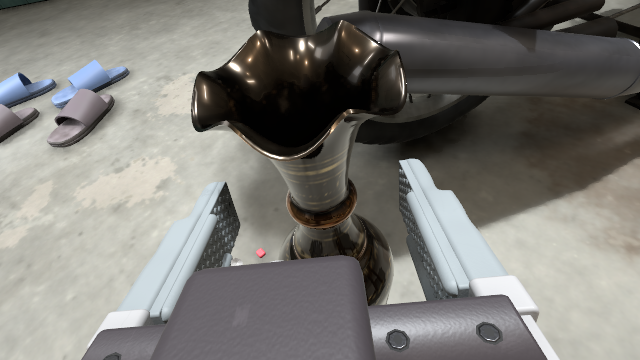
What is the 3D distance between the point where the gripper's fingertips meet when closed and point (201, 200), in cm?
5.3

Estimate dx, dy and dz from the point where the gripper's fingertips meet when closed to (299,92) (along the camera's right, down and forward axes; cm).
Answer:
(-0.8, -5.1, -0.2)

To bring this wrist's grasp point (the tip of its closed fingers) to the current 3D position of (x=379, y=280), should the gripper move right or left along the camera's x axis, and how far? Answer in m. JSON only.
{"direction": "right", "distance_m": 0.042}

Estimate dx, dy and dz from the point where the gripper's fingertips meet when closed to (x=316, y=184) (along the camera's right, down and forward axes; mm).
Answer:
(1, -5, -14)

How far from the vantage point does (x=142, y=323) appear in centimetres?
8.7

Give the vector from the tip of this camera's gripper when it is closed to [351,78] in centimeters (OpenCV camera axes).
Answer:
(1.7, -5.3, -1.5)

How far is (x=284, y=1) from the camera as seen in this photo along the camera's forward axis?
1.129 feet

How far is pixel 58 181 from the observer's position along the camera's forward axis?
2.301 ft

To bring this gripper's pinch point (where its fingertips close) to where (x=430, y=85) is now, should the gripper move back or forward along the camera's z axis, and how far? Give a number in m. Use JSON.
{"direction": "forward", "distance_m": 0.142}

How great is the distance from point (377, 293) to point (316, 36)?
0.160 metres

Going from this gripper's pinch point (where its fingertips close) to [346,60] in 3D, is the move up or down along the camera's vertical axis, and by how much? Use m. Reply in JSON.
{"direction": "up", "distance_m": 0.061}

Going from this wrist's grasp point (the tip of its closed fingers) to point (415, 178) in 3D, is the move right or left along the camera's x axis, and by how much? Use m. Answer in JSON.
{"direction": "right", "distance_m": 0.043}

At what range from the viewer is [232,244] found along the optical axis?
0.151 metres

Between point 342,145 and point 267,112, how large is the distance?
0.047m

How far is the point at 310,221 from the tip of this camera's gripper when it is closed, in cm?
1.7

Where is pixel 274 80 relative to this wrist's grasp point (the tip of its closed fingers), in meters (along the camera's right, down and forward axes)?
(-0.019, -0.055, -0.008)

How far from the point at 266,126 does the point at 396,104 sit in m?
0.067

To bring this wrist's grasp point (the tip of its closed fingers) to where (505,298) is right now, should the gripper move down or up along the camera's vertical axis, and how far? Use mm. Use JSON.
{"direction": "down", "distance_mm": 18}

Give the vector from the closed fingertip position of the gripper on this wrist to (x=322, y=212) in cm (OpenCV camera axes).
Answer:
(0.4, 1.0, 0.6)

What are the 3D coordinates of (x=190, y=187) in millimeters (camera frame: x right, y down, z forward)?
(-261, 15, 635)
